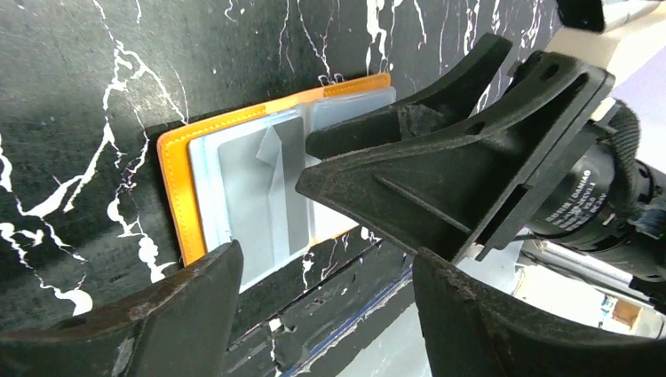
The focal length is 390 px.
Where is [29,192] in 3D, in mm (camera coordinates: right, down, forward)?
(-107, 1, 133)

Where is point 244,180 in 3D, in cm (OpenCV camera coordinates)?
(-4.4, -0.4, 19.2)

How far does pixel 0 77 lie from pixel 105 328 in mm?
105

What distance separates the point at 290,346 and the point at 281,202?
0.134 metres

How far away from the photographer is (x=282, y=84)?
20.2 centimetres

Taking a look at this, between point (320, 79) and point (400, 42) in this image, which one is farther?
point (400, 42)

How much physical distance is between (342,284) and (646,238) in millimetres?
204

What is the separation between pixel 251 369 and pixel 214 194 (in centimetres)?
14.9

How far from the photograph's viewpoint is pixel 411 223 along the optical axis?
0.179 meters

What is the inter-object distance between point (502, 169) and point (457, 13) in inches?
7.79

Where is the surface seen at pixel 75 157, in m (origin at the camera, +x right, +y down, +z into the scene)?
(-0.096, -0.011, 0.140)

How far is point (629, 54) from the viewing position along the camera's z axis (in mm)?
149

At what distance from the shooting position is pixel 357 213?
0.589ft

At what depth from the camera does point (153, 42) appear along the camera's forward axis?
0.486 ft

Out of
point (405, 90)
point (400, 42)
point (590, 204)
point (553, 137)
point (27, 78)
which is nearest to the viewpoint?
point (27, 78)

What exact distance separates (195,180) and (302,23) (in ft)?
0.317

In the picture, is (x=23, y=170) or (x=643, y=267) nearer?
(x=23, y=170)

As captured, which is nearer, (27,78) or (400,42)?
(27,78)

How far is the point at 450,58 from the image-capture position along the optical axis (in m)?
0.322

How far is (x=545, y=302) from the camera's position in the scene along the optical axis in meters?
0.893

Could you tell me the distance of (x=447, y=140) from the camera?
0.158 meters

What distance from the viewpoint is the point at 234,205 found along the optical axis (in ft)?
0.631

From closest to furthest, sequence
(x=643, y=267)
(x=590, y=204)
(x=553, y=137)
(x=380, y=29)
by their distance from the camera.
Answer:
(x=553, y=137) → (x=590, y=204) → (x=643, y=267) → (x=380, y=29)
